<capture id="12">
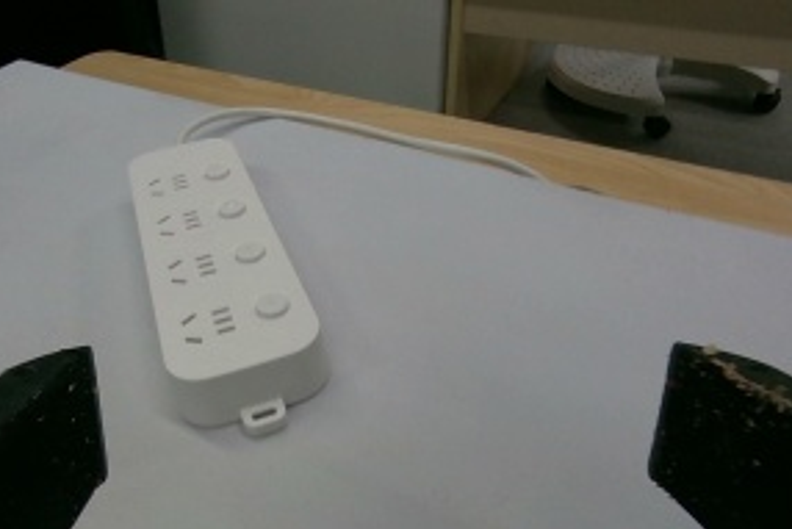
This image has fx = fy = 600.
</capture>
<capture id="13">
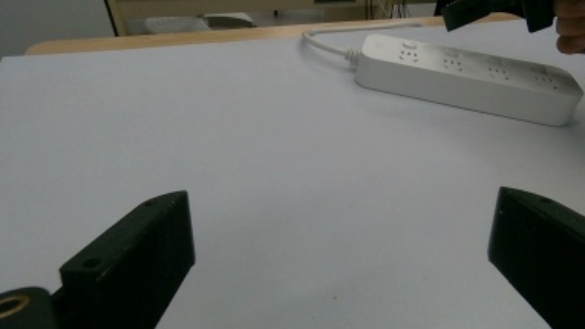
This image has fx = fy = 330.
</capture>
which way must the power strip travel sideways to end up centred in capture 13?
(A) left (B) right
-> A
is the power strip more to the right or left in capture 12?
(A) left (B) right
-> A
